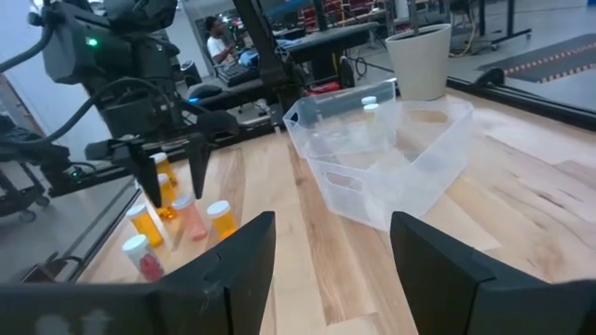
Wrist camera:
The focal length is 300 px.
From the fingertips, the distance to the round white cap at (220, 207) comes to 27 cm.
Measured from the fingertips, the orange-bodied medicine bottle at (137, 214) is 40 cm away.
